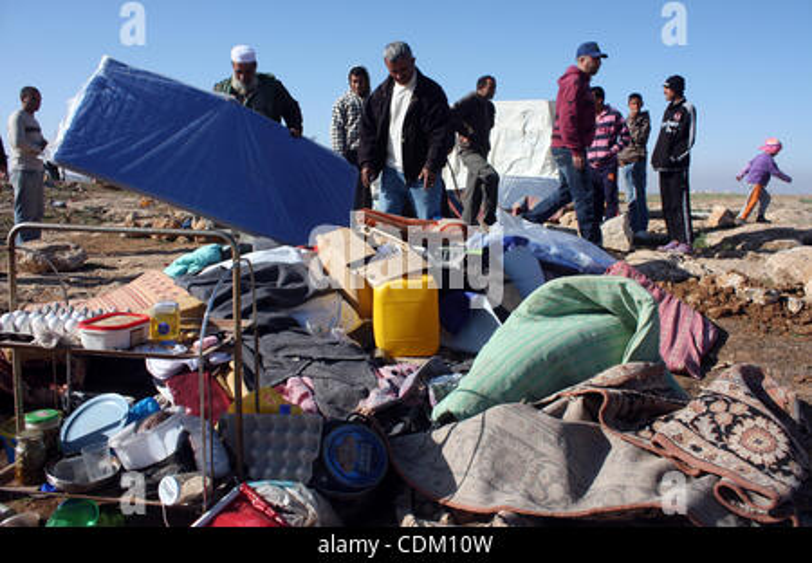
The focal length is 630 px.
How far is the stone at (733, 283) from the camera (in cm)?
503.9
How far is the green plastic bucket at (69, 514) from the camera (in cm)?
216.2
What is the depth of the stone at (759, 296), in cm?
473.8
